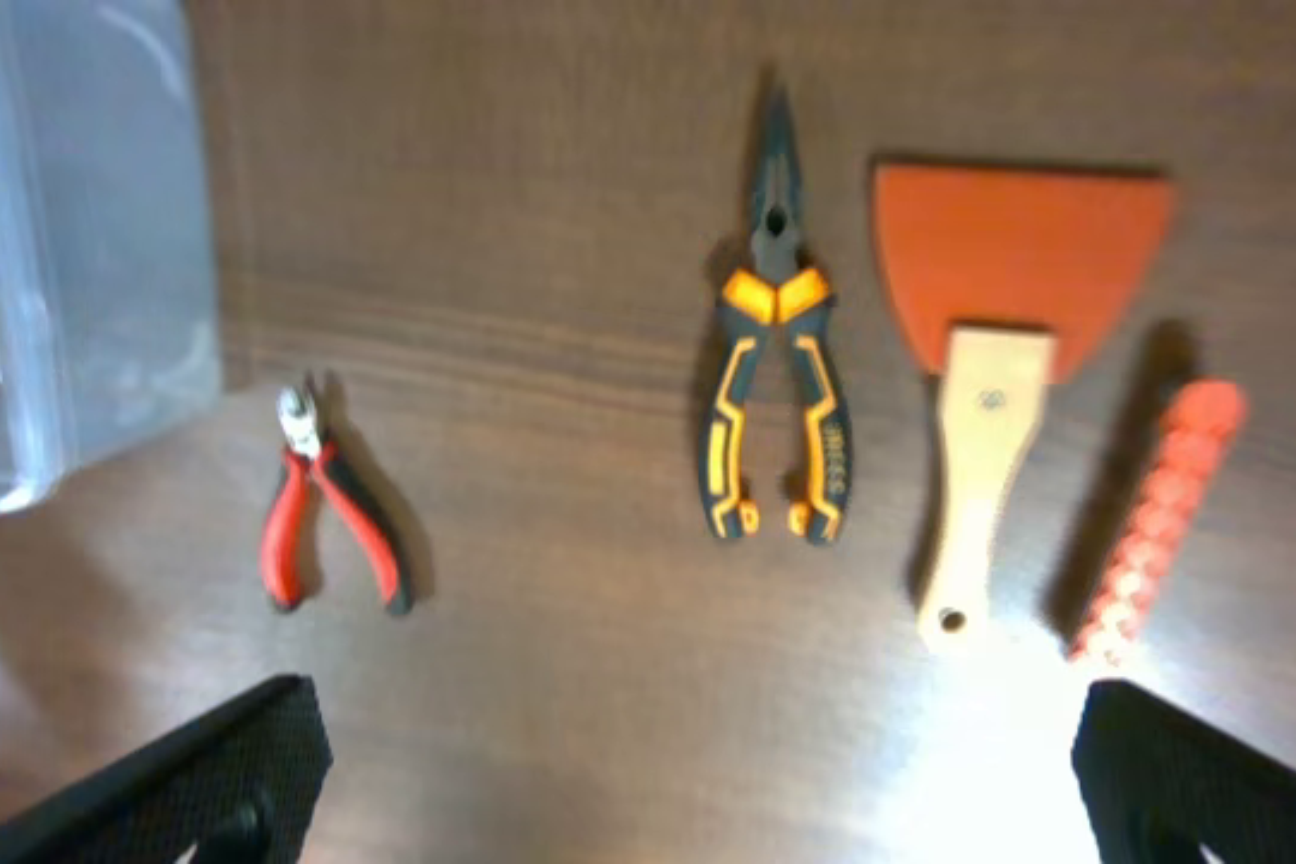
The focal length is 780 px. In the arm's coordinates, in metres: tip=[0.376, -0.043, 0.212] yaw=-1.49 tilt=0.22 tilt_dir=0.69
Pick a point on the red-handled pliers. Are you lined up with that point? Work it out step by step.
Red-handled pliers: pixel (310, 457)
Spot straight below the gripper: (764, 383)
Offset right in the image ≈ -0.193 m
Offset up in the image ≈ -0.038 m
Image right, in the arm's axes = (cos(yaw), sin(yaw)) = (cos(-1.49), sin(-1.49)) = (0.081, -0.997)
Image up, in the arm's axes = (-sin(yaw), cos(yaw)) = (0.997, 0.081)
Move = offset right × image right + offset up × image up = -0.193 × (0.081, -0.997) + (-0.038) × (0.997, 0.081) = (-0.054, 0.189) m
Target = tip + move = (0.376, -0.043) + (-0.054, 0.189) = (0.322, 0.146) m
Length of the move = √((-0.054)² + 0.189²) = 0.197 m
Lined up (within 0.02 m)? 0.197 ≥ 0.02, so no
